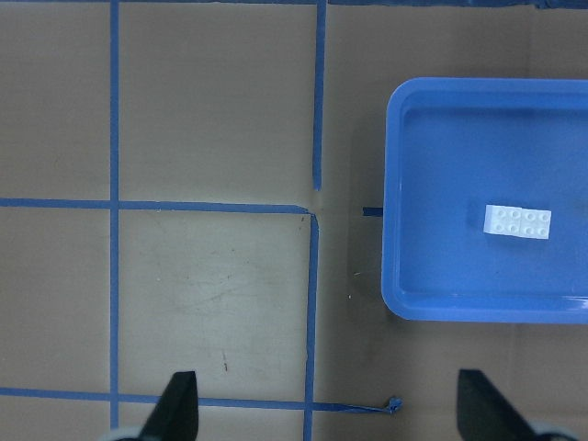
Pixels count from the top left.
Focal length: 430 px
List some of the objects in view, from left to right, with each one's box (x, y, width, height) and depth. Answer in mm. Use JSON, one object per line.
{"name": "blue plastic tray", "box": [382, 78, 206, 245], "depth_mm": 492}
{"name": "white toy brick", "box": [483, 205, 68, 35], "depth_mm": 475}

